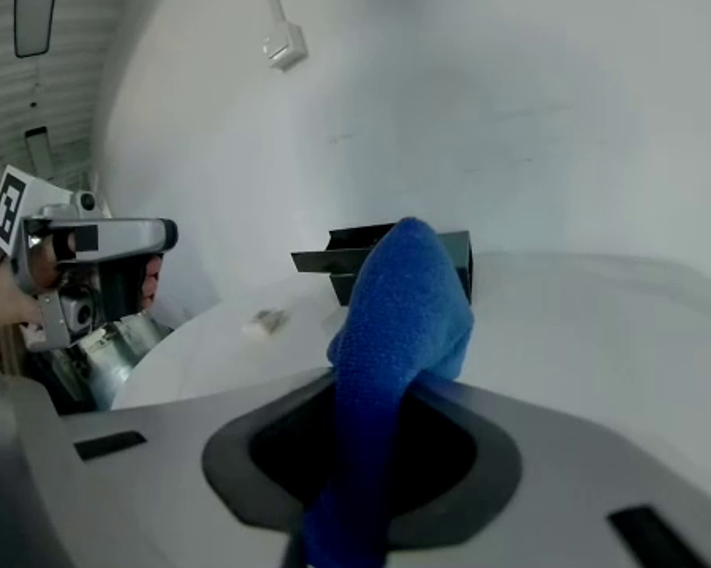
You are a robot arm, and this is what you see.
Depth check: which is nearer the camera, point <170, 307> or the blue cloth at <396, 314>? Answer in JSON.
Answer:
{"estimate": "blue cloth at <396, 314>"}
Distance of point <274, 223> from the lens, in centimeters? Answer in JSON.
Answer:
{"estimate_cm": 71.6}
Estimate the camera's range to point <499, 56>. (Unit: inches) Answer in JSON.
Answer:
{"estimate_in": 10.2}
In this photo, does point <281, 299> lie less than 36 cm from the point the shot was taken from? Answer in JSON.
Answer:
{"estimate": false}
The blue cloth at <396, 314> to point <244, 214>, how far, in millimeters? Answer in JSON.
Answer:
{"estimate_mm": 825}
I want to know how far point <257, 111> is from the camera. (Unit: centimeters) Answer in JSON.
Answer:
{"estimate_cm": 53.3}
